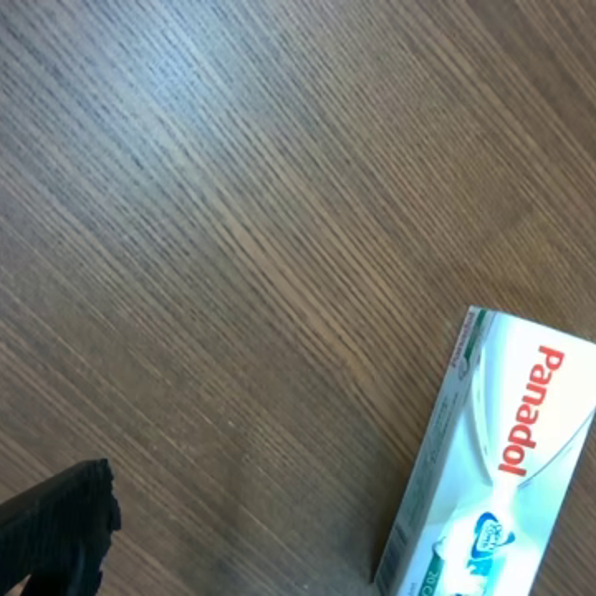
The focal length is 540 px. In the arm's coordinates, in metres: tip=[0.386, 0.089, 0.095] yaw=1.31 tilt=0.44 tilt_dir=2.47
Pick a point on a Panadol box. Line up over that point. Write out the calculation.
Panadol box: at (517, 456)
Where the gripper would land: (320, 372)
Gap right in the picture ≈ 0.067 m
Gap up in the picture ≈ -0.028 m
Picture right, in the arm's axes = (cos(yaw), sin(yaw)) = (cos(1.31), sin(1.31)) = (0.258, 0.966)
Picture up, in the arm's axes = (-sin(yaw), cos(yaw)) = (-0.966, 0.258)
Move = gap right * picture right + gap up * picture up = 0.067 * (0.258, 0.966) + (-0.028) * (-0.966, 0.258) = (0.044, 0.057) m
Target = tip + move = (0.386, 0.089) + (0.044, 0.057) = (0.430, 0.146) m
Distance to move = sqrt(0.044^2 + 0.057^2) = 0.072 m
Already lined up (within 0.02 m)? 0.072 >= 0.02, so no
